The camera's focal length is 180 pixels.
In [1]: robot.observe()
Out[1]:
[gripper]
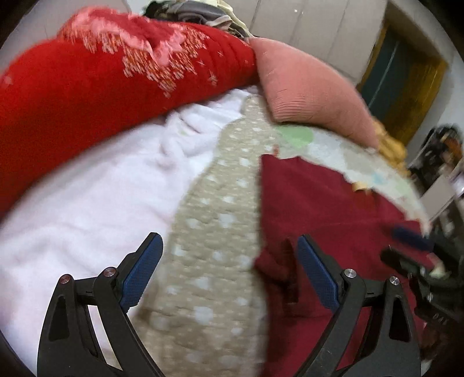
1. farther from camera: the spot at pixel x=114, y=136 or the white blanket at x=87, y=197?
The spot at pixel x=114, y=136 is more distant.
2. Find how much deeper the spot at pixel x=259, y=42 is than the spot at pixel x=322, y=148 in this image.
That's about 9.5cm.
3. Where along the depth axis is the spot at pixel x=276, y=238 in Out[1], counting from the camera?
Looks like 15.4cm.
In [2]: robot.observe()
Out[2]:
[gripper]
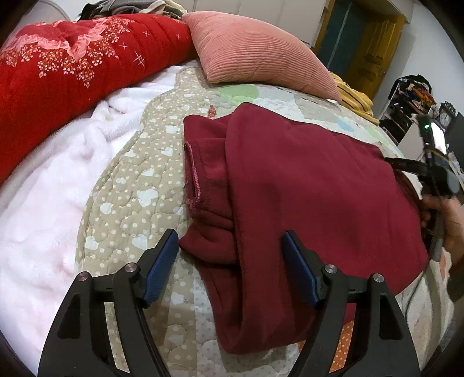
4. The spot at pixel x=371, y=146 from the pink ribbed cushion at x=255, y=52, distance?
Around 28.2cm, point to point.
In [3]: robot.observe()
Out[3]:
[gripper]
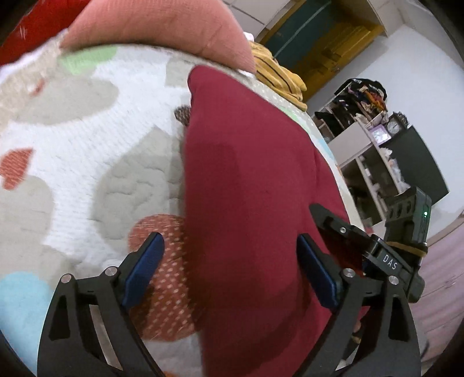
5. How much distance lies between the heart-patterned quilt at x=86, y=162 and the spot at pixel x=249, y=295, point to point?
Around 14.6cm.
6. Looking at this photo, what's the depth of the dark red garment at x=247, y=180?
Looks like 10.6cm.
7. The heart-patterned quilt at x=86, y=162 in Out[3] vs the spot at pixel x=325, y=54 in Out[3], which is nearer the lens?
Should be the heart-patterned quilt at x=86, y=162 in Out[3].
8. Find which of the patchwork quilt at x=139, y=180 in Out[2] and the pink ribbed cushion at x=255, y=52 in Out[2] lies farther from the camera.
The pink ribbed cushion, it's more distant.
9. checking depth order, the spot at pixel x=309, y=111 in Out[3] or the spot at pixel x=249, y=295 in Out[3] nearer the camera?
The spot at pixel x=249, y=295 in Out[3], I think.
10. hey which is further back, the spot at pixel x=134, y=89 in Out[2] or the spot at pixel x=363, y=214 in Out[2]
That's the spot at pixel x=134, y=89 in Out[2].
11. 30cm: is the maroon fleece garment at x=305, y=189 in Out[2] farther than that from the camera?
No.
